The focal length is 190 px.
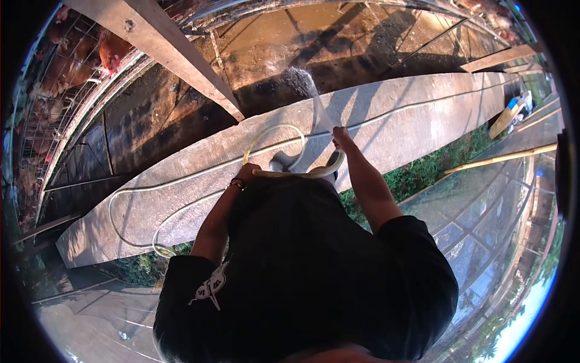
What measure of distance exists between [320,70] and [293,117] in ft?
2.734

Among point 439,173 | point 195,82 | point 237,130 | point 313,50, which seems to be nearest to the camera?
point 195,82

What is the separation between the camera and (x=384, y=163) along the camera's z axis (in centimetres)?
142.1

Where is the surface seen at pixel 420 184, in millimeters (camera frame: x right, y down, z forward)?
(1777, 118, 1949)

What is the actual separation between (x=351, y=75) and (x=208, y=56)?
1.583 m

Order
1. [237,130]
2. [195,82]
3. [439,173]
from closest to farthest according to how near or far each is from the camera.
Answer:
[195,82], [237,130], [439,173]

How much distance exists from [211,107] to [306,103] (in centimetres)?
101.6

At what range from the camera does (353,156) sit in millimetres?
486

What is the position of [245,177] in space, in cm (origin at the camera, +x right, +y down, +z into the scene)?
(-12.7, 0.5, 59.5)

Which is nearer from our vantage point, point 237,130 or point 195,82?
point 195,82

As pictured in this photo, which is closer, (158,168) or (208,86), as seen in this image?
(208,86)

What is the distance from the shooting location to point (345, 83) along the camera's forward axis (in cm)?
165.8

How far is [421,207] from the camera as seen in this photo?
1.763m

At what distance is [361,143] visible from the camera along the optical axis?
1.393m

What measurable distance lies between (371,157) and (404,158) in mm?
335

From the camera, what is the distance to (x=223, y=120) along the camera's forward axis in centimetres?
175.9

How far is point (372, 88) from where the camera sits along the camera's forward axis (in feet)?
4.069

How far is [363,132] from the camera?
1.353m

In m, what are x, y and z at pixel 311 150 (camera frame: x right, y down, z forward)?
(0.197, -0.190, 1.355)

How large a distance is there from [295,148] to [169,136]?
54.20 inches

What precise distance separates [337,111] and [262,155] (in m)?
0.656

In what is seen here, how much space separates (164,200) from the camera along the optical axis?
4.508 feet
